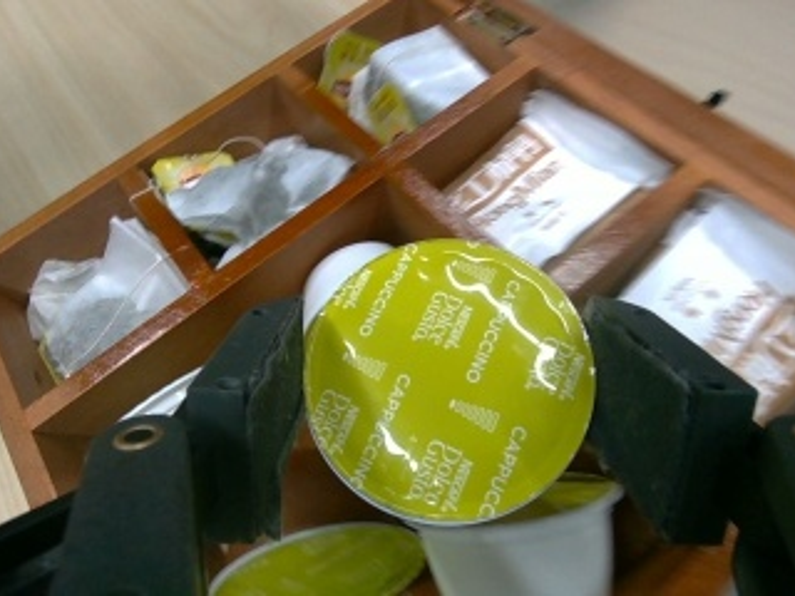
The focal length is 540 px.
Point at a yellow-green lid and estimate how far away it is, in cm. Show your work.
Location: (450, 376)
Edges: (306, 381), (592, 381)
Apparent size = 592 - 306 = 286 px
True size ≈ 4.7 cm
Depth = focal length * true size / apparent size = 540 * 4.7 / 286 = 8.9 cm
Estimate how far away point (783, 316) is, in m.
0.138
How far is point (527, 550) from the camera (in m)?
0.108
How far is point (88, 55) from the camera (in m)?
0.290
